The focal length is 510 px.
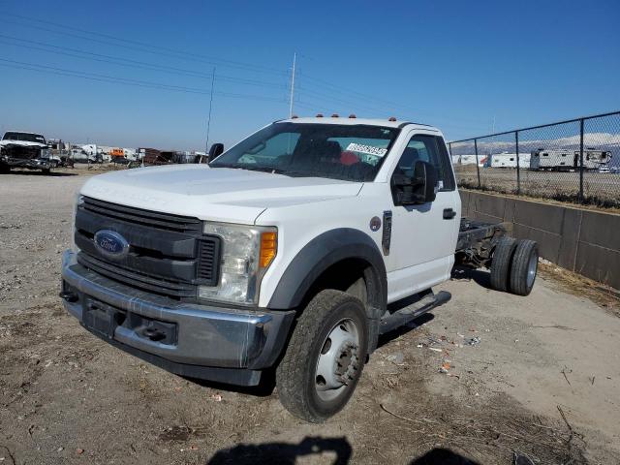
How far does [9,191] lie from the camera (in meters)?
15.1

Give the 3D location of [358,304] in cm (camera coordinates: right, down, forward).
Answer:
(32, 48, 336)

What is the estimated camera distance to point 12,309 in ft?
15.5

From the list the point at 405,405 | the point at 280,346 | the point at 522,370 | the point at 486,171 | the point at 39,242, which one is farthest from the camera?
the point at 486,171

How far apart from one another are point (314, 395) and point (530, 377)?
219 cm

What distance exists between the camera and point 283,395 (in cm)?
307

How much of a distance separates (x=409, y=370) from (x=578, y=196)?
6556mm

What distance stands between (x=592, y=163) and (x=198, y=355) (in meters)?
8.41

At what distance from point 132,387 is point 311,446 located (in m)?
1.37

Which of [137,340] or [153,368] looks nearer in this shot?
[137,340]

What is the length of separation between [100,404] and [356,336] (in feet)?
5.69

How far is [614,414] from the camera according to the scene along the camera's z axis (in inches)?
148

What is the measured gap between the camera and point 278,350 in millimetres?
2846

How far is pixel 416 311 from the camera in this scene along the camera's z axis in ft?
14.4

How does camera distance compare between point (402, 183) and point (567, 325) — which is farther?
point (567, 325)

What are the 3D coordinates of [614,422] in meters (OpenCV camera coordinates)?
(2.16, 1.35, 3.62)

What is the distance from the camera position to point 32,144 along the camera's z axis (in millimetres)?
23469

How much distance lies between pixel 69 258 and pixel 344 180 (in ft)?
6.82

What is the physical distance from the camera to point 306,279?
293 centimetres

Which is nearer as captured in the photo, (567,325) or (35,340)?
(35,340)

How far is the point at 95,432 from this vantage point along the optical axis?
3.00 m

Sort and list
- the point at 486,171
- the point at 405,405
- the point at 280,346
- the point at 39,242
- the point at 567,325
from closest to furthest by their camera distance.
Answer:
the point at 280,346
the point at 405,405
the point at 567,325
the point at 39,242
the point at 486,171

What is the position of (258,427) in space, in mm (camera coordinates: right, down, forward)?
(-324, 1219, 3182)
